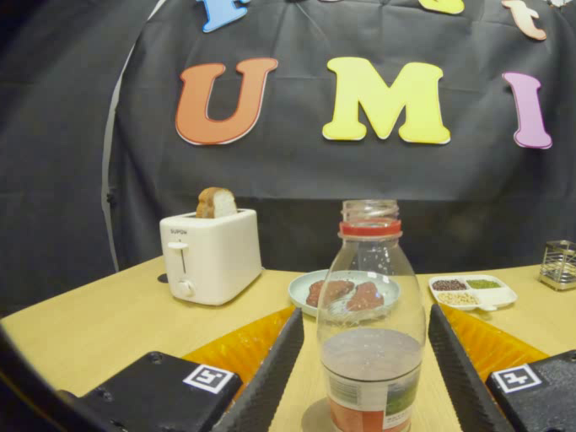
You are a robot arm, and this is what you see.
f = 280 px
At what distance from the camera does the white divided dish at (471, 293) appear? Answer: 14.6 inches.
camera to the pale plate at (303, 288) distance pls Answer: 19.0 inches.
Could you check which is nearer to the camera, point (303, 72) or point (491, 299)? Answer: Point (491, 299).
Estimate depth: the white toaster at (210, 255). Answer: 17.0 inches.
